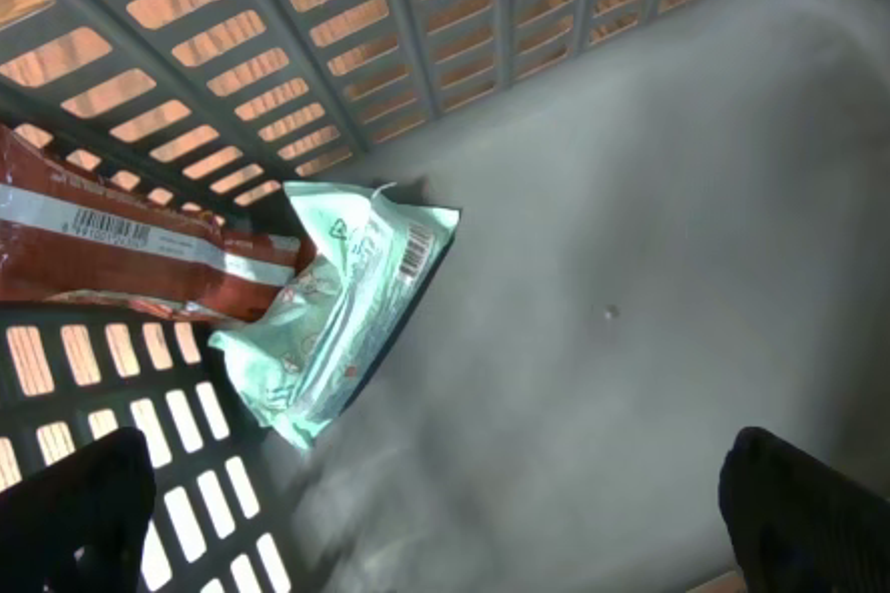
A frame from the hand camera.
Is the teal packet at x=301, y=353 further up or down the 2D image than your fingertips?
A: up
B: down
A: up
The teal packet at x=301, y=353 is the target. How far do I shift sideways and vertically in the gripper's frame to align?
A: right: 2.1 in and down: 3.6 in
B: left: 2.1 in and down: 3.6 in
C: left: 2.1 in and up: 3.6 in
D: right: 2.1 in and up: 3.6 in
B: left: 2.1 in and down: 3.6 in
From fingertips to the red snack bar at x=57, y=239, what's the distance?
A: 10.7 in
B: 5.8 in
B: 5.8 in
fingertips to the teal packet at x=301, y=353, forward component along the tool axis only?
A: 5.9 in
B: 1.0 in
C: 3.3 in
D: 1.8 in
A: 5.9 in
